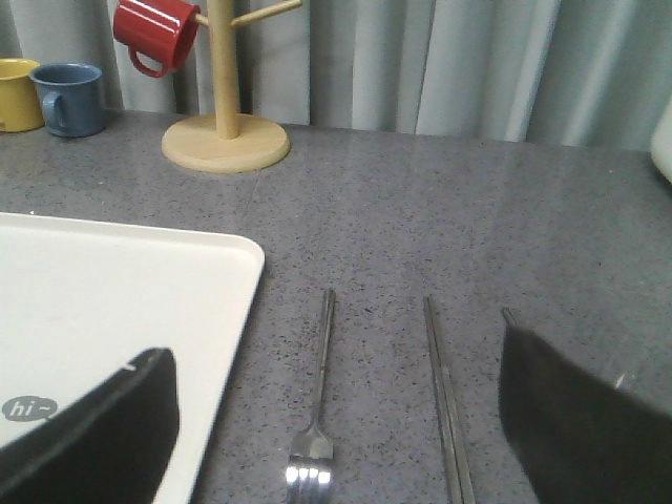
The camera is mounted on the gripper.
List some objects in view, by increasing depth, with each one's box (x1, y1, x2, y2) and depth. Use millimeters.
1. silver fork: [286, 289, 335, 504], 289 mm
2. metal chopstick: [423, 296, 476, 504], 299 mm
3. white tray: [0, 212, 265, 504], 389 mm
4. red mug: [113, 0, 201, 78], 524 mm
5. blue mug: [29, 63, 106, 138], 586 mm
6. white object: [651, 98, 672, 182], 601 mm
7. wooden mug rack: [162, 0, 302, 173], 616 mm

